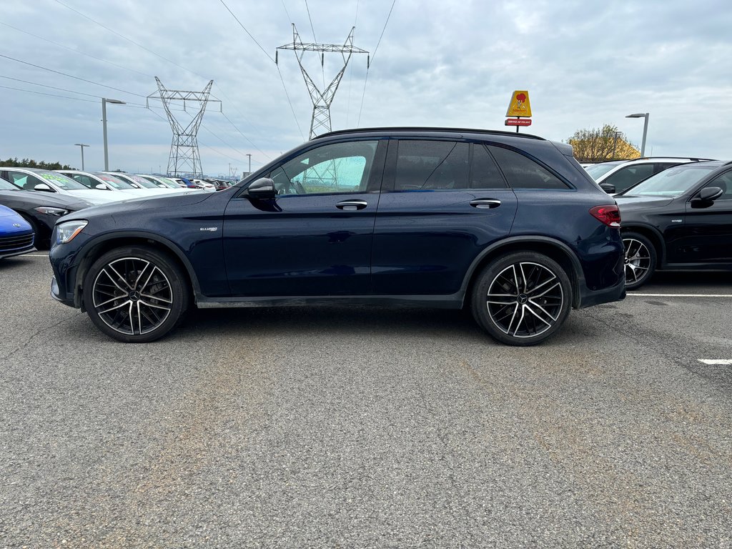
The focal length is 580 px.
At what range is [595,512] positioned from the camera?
236cm

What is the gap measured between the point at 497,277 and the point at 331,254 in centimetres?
137

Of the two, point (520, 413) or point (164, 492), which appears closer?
point (164, 492)

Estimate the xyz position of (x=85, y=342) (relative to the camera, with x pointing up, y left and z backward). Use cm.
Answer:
(-55, 229, -471)

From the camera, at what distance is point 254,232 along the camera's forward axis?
4.62 meters

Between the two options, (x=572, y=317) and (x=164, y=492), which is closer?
(x=164, y=492)

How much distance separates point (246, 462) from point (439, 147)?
3.11m

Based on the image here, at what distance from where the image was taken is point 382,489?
2.51 metres

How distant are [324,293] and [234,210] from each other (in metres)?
0.99

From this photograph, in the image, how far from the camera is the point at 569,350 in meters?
4.66

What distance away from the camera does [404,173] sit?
4.76 m

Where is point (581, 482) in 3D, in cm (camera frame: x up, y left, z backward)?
(-93, -97, -258)

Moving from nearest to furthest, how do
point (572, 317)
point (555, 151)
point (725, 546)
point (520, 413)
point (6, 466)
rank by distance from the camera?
point (725, 546)
point (6, 466)
point (520, 413)
point (555, 151)
point (572, 317)

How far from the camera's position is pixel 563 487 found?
2.55 metres

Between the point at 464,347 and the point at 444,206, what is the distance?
3.77 ft

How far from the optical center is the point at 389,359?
171 inches

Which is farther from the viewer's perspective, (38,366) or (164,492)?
(38,366)

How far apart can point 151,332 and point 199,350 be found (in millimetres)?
476

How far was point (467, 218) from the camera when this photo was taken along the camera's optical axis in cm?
464

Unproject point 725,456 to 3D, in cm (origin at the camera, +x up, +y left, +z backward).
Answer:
(-90, -178, -285)

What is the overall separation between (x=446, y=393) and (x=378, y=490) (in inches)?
49.0

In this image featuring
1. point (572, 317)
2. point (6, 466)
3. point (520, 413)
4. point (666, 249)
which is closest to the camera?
point (6, 466)

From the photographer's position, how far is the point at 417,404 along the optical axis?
3.45 meters
